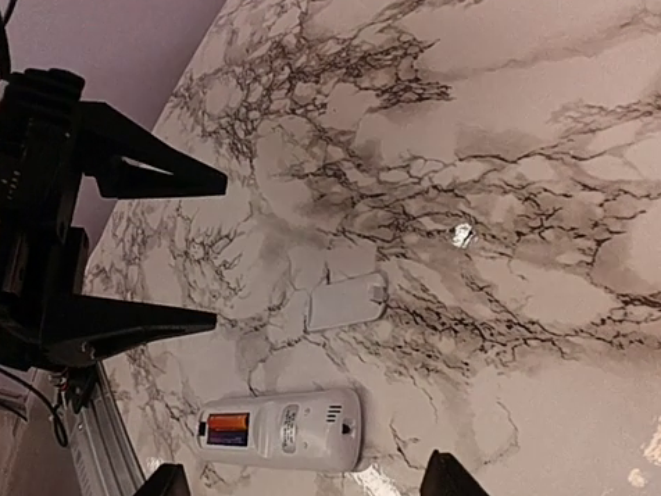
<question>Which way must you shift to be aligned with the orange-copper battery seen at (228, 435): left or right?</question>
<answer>left</answer>
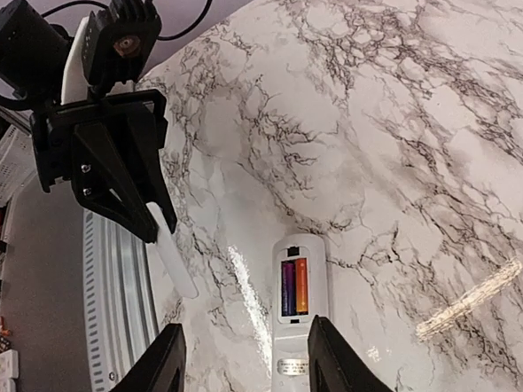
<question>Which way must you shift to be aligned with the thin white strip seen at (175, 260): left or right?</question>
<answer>left</answer>
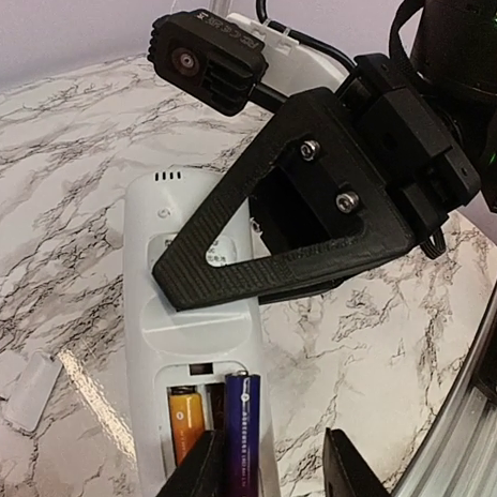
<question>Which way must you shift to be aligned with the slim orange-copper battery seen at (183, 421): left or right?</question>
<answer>left</answer>
